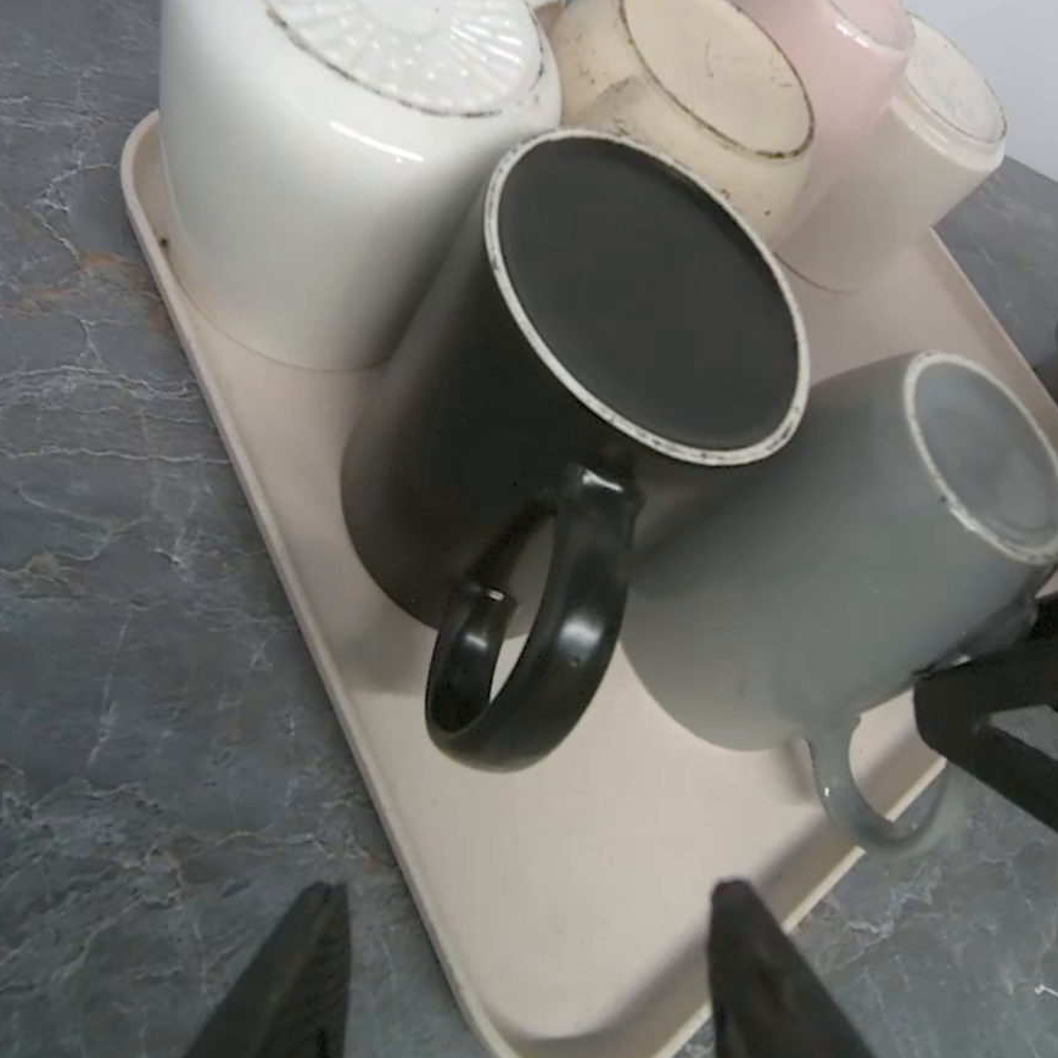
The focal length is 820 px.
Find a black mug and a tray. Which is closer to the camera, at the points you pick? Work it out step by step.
Black mug: pixel (598, 363), depth ≈ 15.1 cm
Tray: pixel (566, 860), depth ≈ 20.6 cm
Comparison: 15.1 < 20.6
Answer: black mug
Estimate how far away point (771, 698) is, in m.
0.21
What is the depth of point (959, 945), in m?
0.25
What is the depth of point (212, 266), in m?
0.20
